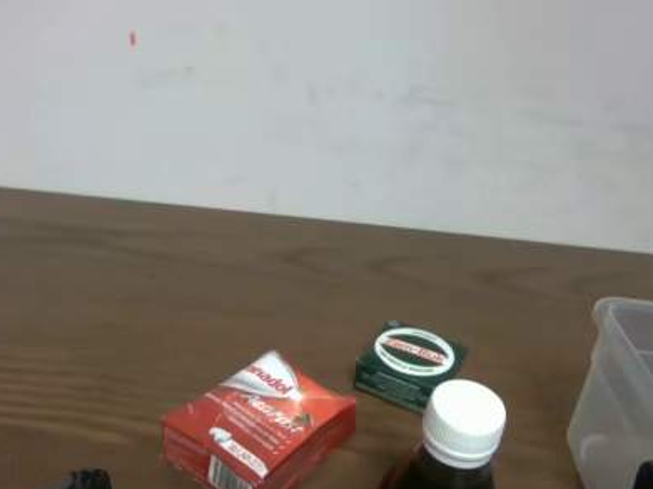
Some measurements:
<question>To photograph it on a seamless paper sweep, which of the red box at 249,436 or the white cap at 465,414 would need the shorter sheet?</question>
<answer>The white cap.</answer>
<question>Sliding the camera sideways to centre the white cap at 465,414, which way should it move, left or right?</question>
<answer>Right.</answer>
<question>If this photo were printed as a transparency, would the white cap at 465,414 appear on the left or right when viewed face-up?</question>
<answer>Right.</answer>
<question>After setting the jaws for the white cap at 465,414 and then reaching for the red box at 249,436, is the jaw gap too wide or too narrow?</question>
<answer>Too narrow.</answer>
